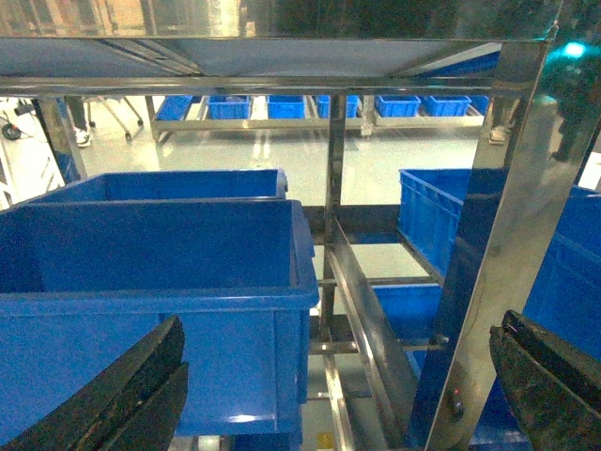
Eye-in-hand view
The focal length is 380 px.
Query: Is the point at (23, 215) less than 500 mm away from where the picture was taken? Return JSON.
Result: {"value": false}
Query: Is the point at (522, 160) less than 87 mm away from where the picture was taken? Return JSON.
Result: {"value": false}
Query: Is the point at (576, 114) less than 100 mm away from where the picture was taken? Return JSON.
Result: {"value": false}
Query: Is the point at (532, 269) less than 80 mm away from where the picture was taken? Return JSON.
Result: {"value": false}
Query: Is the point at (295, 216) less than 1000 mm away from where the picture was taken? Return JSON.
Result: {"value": true}
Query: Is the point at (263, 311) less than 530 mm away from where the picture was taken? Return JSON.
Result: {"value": true}
